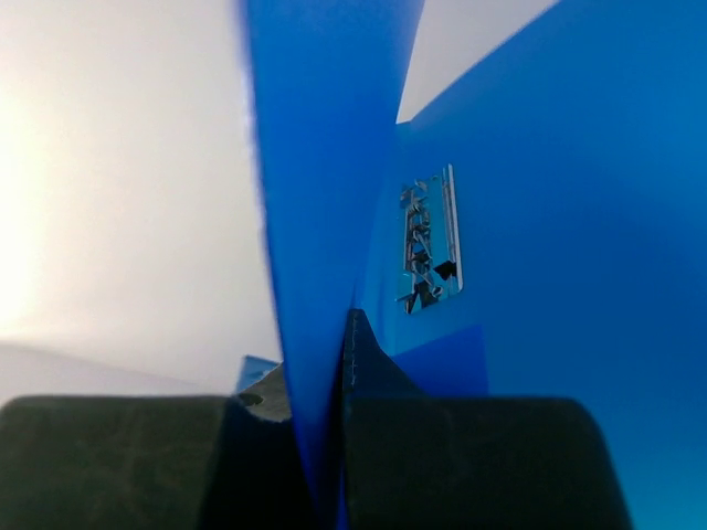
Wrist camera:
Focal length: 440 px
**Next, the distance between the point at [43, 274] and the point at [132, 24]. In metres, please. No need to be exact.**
About 0.52 metres.

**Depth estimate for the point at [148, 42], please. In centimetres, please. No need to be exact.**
40 centimetres.

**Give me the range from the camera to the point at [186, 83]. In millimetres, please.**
About 435 millimetres from the camera.

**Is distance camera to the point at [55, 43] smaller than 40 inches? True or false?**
true

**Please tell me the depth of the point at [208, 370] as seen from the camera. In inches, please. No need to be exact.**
That's 38 inches.

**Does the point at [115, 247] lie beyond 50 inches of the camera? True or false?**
false

